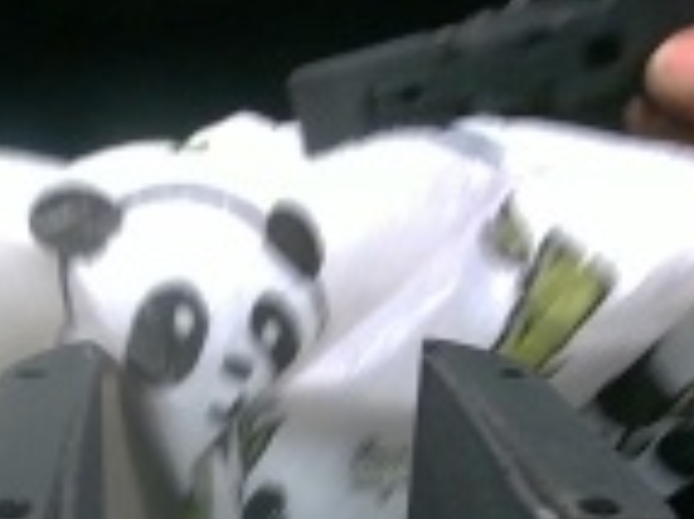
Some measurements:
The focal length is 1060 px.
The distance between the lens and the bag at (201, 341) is 125 millimetres.
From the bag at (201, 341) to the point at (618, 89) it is 180 millimetres.
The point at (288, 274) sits 135 millimetres from the camera.
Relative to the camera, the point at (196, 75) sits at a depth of 1553 millimetres.
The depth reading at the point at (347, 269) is 139 millimetres.
